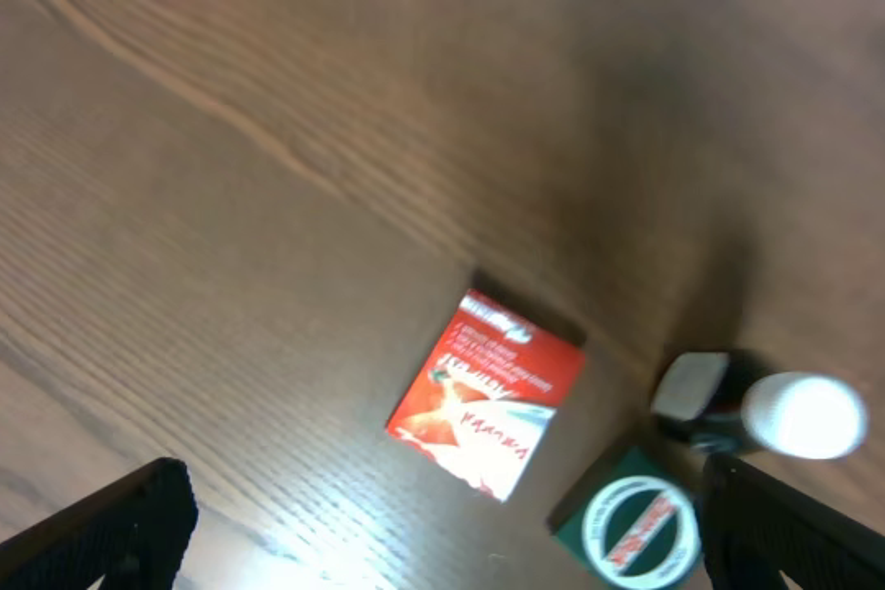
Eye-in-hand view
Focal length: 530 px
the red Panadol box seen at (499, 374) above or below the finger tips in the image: above
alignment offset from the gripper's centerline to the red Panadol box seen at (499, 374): right 3.5 cm and down 8.4 cm
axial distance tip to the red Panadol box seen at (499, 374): 15.6 cm
